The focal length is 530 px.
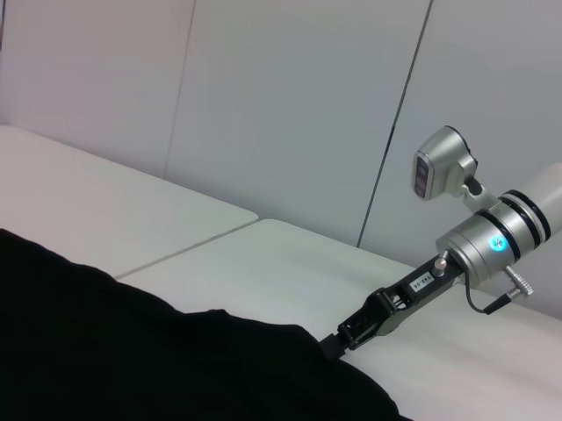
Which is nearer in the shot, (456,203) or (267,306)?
(267,306)

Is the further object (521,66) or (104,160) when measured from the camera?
(104,160)

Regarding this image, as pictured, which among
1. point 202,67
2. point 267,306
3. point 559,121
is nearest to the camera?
point 267,306

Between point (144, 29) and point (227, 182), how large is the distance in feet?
1.005

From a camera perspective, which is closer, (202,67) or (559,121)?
(559,121)

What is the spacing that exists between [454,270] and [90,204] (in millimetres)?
507

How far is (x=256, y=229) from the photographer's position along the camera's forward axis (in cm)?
83.7

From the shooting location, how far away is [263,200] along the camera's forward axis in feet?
3.095

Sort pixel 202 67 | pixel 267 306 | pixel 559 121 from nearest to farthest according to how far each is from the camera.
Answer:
pixel 267 306, pixel 559 121, pixel 202 67

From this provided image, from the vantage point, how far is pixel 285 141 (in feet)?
2.983

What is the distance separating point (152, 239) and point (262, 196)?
0.959 feet

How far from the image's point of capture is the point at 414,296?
0.478 m

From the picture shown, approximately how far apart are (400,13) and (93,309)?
62.2cm

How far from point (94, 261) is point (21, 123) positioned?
609 millimetres

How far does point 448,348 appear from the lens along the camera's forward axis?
23.09 inches

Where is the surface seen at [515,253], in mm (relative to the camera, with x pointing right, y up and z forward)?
(217, -36, 489)

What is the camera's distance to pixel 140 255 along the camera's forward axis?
24.94 inches

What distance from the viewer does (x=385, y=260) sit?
83.8 centimetres

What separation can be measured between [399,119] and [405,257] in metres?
0.224

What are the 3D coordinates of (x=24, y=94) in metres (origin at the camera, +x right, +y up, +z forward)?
(-0.486, 0.232, 1.047)

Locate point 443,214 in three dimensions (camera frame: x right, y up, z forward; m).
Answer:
(0.265, -0.001, 0.849)

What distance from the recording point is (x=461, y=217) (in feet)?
2.754

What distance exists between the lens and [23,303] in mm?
459
